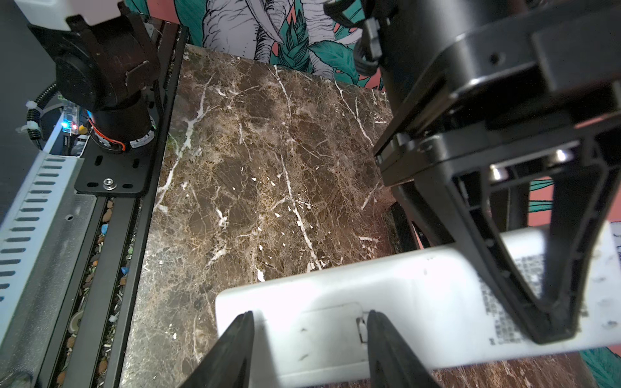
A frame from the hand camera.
What's the camera depth reading for the battery cover @ (329, 332) (cm)? A rough figure will do.
Approximately 10 cm.
What distance is there between pixel (195, 233) and pixel (354, 156) (cm)? A rough figure will do.
Approximately 33 cm.
What's the camera depth reading for pixel (195, 233) (cm)? A rough figure will do.
Approximately 29 cm.
Quick one: depth of pixel (354, 156) (cm)? A rough figure will do.
Approximately 46 cm.
Could you tell me how far apart pixel (143, 45) and the battery cover @ (329, 332) really are (cm)? A rough figure will do.
Approximately 31 cm.
Pixel (276, 93) is how far from the camera (cm)? A rough figure will do.
Approximately 48 cm.
Roughly how far is pixel (355, 141) from pixel (253, 122) in the actual scene (cm)? A rough figure will do.
Approximately 22 cm.
